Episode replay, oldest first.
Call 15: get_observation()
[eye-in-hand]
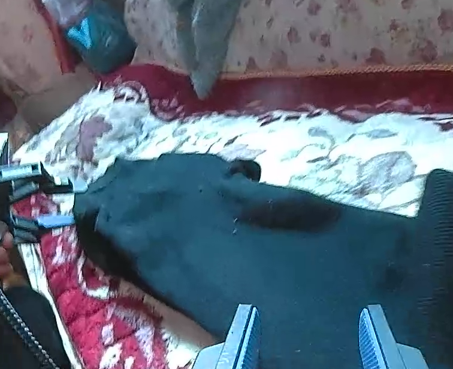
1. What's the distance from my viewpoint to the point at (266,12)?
roughly 23.8 inches
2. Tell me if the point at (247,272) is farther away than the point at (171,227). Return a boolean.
false
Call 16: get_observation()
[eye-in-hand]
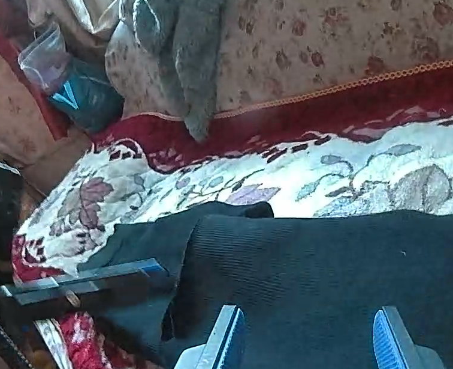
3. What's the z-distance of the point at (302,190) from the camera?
roughly 13.6 inches
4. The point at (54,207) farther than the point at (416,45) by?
roughly 18.3 inches
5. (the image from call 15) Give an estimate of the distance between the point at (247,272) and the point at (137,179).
roughly 9.1 inches
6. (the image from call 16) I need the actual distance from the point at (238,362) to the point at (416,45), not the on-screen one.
roughly 16.0 inches
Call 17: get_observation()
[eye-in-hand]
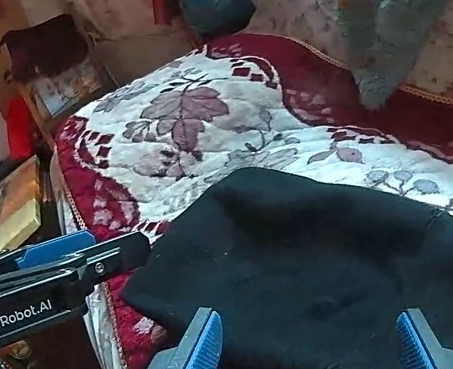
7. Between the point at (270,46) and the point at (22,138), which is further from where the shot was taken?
the point at (22,138)
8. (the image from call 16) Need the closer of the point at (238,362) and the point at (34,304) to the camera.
the point at (238,362)
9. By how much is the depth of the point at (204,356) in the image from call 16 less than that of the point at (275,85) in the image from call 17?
21.3 inches
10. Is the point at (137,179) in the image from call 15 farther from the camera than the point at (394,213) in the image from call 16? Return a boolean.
true
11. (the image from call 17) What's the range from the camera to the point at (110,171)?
roughly 22.0 inches
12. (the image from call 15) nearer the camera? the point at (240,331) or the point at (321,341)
the point at (240,331)
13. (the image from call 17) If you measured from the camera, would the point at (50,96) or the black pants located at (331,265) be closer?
the black pants located at (331,265)
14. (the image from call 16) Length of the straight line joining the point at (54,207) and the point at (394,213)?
roughly 32.9 inches
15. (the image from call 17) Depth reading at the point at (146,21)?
roughly 55.2 inches
